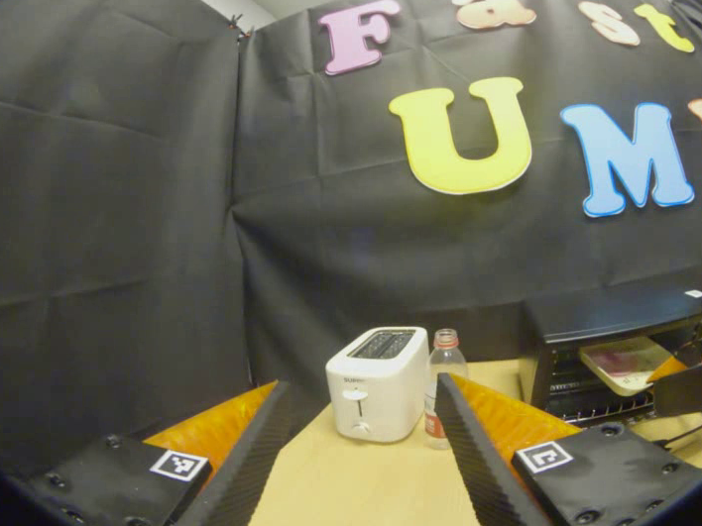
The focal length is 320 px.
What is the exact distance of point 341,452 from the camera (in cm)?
44.8

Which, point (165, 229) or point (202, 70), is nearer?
point (165, 229)

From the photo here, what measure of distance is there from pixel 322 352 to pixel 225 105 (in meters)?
0.955

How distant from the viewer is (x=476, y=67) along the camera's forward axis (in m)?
0.668

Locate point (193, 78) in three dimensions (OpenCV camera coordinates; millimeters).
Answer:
(-507, -656, 757)

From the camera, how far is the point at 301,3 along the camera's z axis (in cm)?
185.8

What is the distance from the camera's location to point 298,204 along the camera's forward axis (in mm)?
846

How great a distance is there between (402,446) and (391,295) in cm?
42.3

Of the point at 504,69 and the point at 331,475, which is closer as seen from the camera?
the point at 331,475

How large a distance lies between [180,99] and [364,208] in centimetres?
66.6

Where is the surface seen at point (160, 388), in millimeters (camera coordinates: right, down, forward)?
(-445, 346, 595)

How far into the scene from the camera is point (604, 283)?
568 millimetres

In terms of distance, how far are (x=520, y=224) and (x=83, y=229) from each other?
0.969 meters

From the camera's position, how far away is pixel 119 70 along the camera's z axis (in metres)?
0.512

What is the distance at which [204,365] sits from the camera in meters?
0.725

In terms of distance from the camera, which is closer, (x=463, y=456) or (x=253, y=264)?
(x=463, y=456)

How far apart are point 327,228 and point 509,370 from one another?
0.613 m

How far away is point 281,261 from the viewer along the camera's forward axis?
88.5cm

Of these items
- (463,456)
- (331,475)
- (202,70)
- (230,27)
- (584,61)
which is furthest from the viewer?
(230,27)

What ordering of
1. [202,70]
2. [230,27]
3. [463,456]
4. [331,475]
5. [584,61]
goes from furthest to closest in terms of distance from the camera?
1. [230,27]
2. [202,70]
3. [584,61]
4. [331,475]
5. [463,456]

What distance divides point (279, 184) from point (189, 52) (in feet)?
2.093

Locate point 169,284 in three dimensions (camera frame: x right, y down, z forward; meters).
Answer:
(-0.438, 0.067, 0.675)

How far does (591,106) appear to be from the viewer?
1.779 ft
